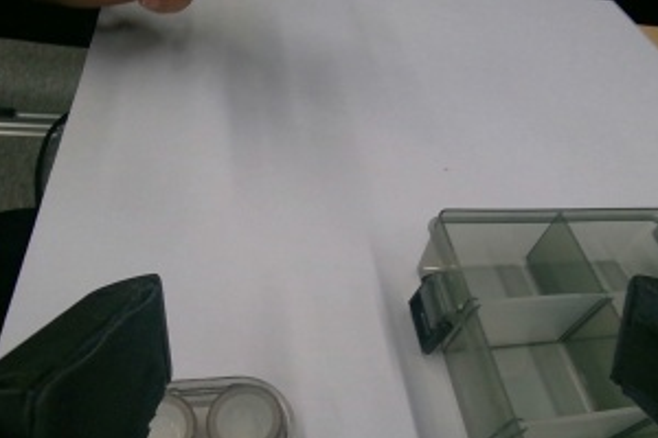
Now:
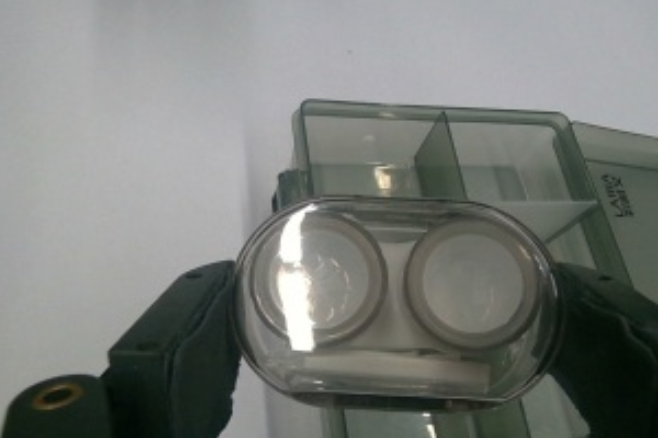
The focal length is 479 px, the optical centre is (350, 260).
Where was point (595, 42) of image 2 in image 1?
[655, 147]
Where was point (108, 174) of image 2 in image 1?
[258, 285]
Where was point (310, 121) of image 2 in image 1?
[450, 228]
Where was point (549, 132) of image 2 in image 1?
[651, 226]
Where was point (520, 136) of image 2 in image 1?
[627, 232]
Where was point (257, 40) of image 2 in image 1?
[367, 163]
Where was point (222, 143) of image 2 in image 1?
[352, 253]
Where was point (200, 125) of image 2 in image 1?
[331, 238]
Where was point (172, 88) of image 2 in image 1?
[302, 207]
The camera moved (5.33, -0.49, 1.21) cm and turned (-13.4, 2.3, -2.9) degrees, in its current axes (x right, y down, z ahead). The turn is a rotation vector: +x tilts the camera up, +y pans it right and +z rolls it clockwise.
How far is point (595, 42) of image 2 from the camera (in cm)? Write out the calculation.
Match in image 1: (655, 147)
Lens distortion: small
With the camera's turn undone = (655, 147) rotated by (13.4, -2.3, 2.9) degrees = (661, 41)
Shift in x = 661 - 595 = 66 px
Pixels from centre = 661 - 350 = 311 px
Depth = (focal length * move right - pixels from centre * move ahead) / shift = (479 * 5.33 - 311 * 1.21) / 66 = (2553.07 - 376.31) / 66 = 2176.76 / 66 = 33.0 cm
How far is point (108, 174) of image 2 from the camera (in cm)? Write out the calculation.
Match in image 1: (258, 285)
Lens distortion: small
With the camera's turn undone = (258, 285) rotated by (13.4, -2.3, 2.9) degrees = (238, 166)
Shift in x = 238 - 108 = 130 px
Pixels from centre = 238 - 350 = -112 px
Depth = (focal length * move right - pixels from centre * move ahead) / shift = (479 * 5.33 - (-112) * 1.21) / 130 = (2553.07 - (-135.52)) / 130 = 2688.59 / 130 = 20.7 cm
